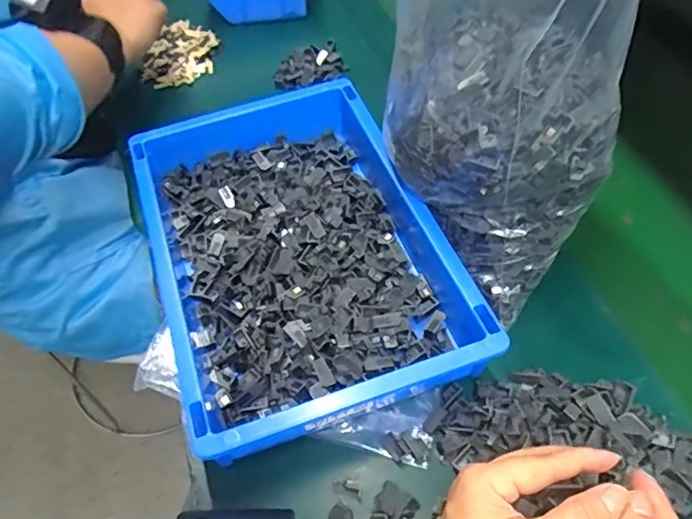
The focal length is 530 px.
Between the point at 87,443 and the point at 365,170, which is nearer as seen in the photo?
the point at 365,170

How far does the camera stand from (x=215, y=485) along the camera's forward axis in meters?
0.360

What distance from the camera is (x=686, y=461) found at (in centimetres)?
33.9

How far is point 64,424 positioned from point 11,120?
946 millimetres

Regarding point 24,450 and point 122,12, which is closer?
point 122,12

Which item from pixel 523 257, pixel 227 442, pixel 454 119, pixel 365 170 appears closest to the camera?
pixel 227 442

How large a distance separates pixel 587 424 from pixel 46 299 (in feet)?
2.116

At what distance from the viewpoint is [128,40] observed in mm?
526

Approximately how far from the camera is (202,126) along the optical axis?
19.32 inches

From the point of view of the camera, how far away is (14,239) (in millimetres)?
642

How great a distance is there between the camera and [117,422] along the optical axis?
112.0cm

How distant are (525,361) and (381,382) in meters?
0.135

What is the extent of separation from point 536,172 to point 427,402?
0.574 ft

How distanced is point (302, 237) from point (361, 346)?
0.371 ft

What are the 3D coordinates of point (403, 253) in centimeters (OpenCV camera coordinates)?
(4.7, -0.4, 44.0)

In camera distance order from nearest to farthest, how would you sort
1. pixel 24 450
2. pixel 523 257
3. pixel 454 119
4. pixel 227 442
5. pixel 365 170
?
pixel 227 442 < pixel 454 119 < pixel 523 257 < pixel 365 170 < pixel 24 450

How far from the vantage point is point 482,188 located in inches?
14.60

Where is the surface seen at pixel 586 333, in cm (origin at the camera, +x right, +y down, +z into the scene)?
(19.0, 5.9, 42.3)

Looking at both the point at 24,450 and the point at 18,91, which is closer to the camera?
the point at 18,91

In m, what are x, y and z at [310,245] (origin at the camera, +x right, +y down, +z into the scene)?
(-0.029, -0.011, 0.442)

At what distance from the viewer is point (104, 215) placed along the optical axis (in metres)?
0.683

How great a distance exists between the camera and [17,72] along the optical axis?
388mm

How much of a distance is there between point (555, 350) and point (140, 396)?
3.172 feet
